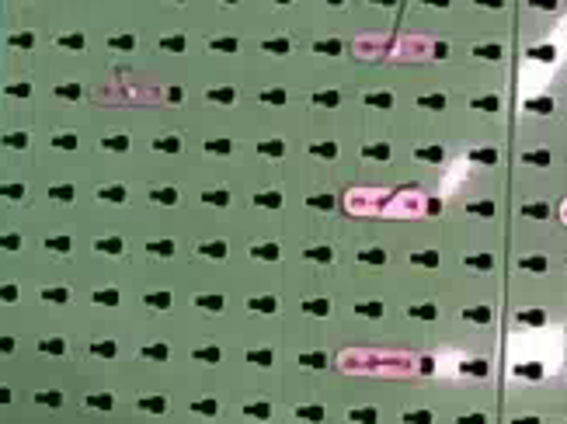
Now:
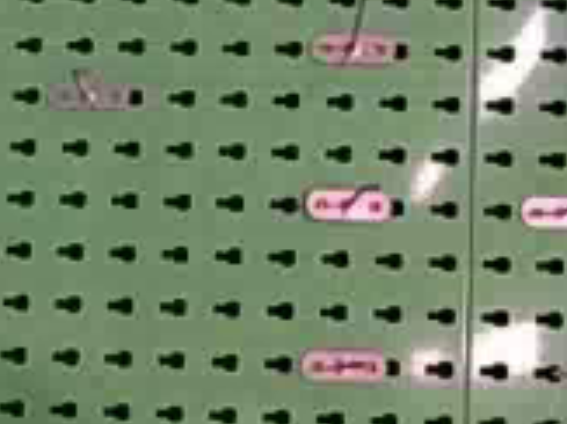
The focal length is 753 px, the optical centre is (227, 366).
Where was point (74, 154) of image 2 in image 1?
[114, 150]
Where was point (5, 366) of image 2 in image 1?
[43, 357]
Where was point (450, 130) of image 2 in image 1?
[488, 128]
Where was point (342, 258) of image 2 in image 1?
[378, 256]
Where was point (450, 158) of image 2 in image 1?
[488, 156]
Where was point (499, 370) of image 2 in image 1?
[533, 369]
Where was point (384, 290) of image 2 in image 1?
[419, 287]
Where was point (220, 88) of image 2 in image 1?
[259, 85]
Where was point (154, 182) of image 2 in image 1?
[193, 178]
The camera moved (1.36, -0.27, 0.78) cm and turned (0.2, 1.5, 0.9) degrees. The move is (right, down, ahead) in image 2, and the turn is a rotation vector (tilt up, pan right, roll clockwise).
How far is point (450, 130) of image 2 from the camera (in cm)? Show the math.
Match in image 1: (488, 128)
Lens distortion: small
Corrected for the turn = (488, 128) rotated by (-0.2, -1.5, -0.9) degrees = (462, 129)
Shift in x = 462 − 450 = 12 px
Pixels from centre = 462 − 227 = 235 px
Depth = (focal length × move right − pixels from centre × move ahead) ÷ shift = (753 × 1.36 − 235 × 0.78) ÷ 12 = (1024.08 − 183.3) ÷ 12 = 840.78 ÷ 12 = 70.1 cm
